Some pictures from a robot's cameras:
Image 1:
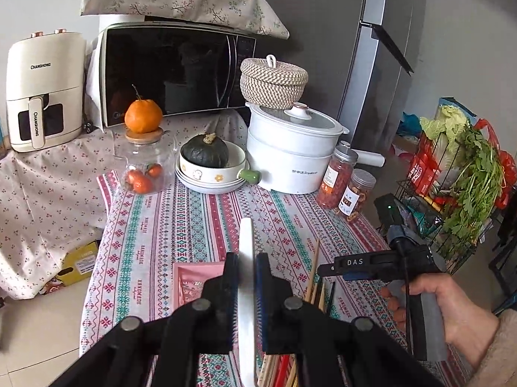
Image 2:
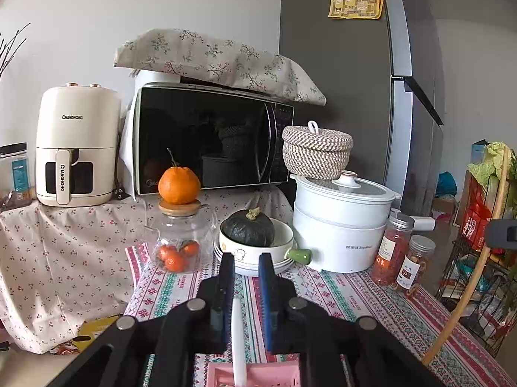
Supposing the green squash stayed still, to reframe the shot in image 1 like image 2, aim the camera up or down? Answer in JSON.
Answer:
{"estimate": "up"}
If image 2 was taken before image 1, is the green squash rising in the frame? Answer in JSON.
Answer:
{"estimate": "yes"}
